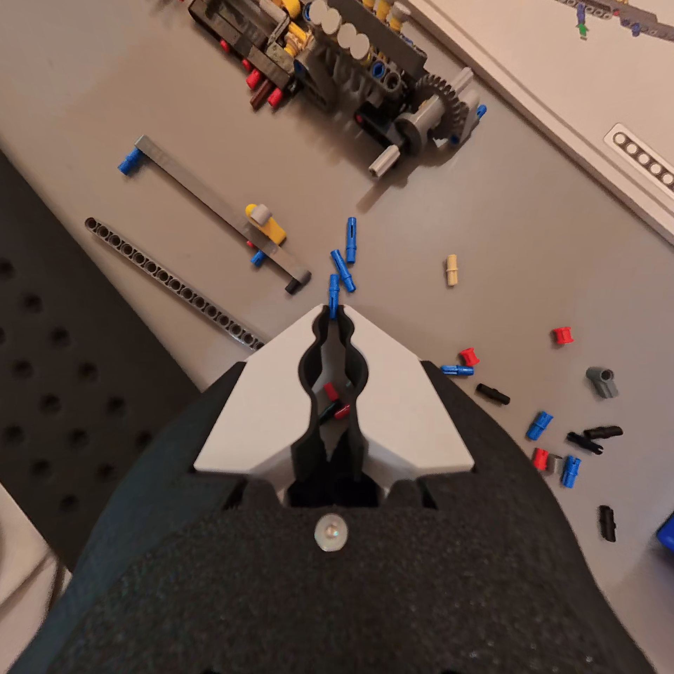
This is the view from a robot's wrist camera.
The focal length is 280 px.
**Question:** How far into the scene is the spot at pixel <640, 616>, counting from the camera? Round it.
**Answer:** 0.15 meters.

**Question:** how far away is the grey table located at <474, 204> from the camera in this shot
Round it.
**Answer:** 0.15 meters.

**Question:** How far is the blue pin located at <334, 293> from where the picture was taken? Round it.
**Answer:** 0.15 meters.

